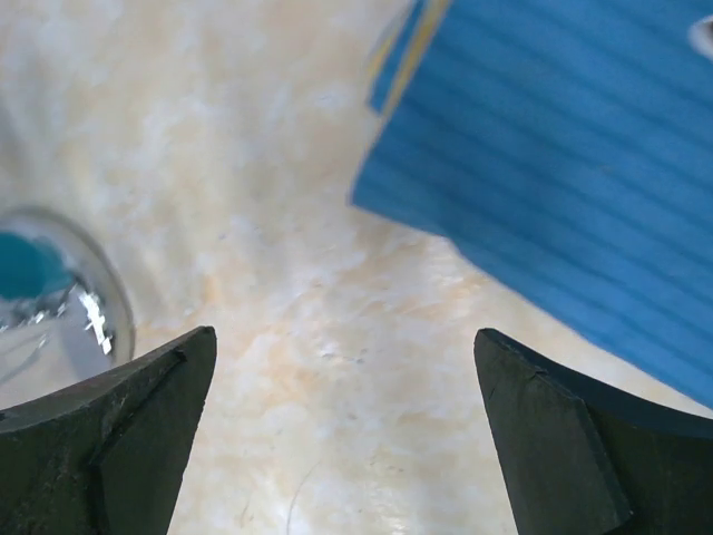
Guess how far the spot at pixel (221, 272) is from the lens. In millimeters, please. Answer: 268 mm
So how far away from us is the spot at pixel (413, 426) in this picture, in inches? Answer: 10.0 in
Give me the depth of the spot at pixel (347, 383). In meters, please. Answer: 0.261 m
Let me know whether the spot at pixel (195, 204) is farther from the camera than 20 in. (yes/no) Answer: no
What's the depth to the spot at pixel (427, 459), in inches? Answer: 10.1 in
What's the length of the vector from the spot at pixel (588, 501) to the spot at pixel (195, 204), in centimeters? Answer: 24.1 cm
